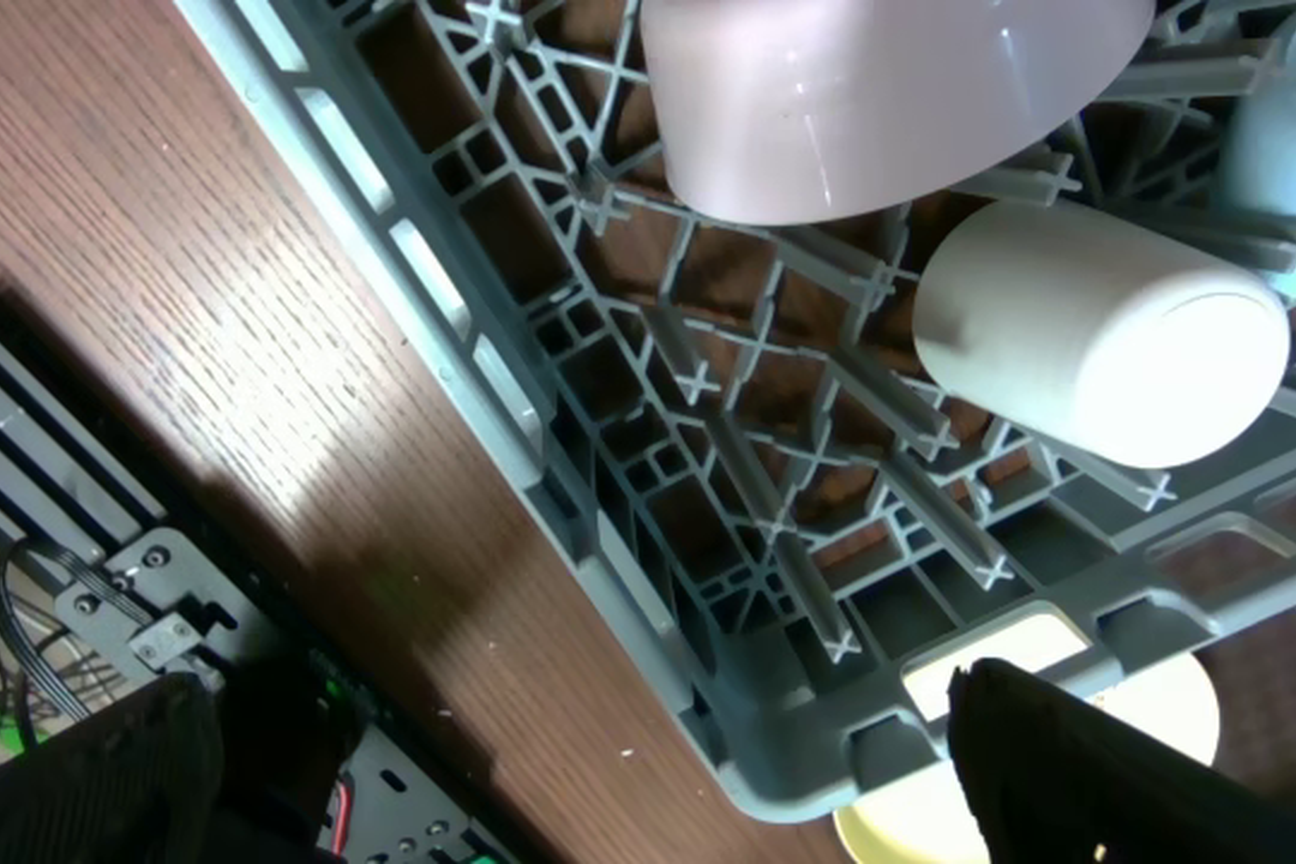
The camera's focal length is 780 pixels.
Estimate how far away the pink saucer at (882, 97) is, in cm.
17.0
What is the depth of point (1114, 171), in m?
0.28
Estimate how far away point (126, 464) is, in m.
0.30
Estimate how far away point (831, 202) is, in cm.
16.9
